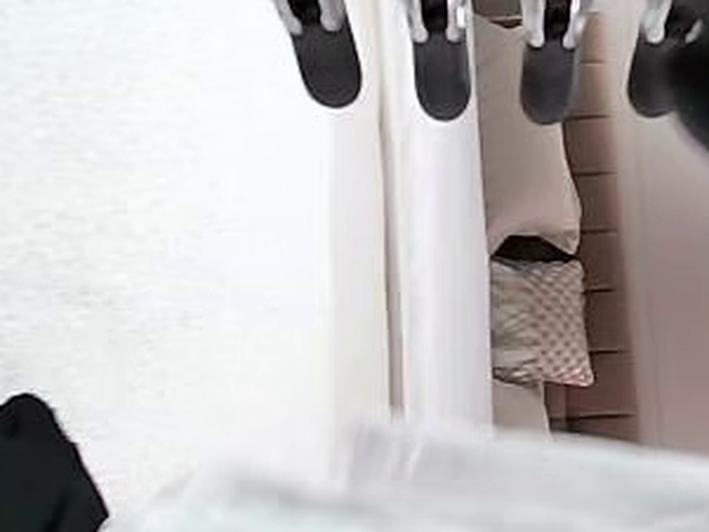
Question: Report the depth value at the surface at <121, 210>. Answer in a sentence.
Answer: The distance between the lens and the surface at <121, 210> is 23.3 in.

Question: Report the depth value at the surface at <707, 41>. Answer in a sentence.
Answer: The distance between the lens and the surface at <707, 41> is 2.8 in.

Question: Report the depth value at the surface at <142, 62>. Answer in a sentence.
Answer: The distance between the lens and the surface at <142, 62> is 25.1 in.

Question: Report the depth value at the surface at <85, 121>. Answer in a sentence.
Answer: The distance between the lens and the surface at <85, 121> is 22.5 in.

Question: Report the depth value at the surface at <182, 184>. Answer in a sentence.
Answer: The distance between the lens and the surface at <182, 184> is 26.0 in.

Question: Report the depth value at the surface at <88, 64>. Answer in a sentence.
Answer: The distance between the lens and the surface at <88, 64> is 22.9 in.

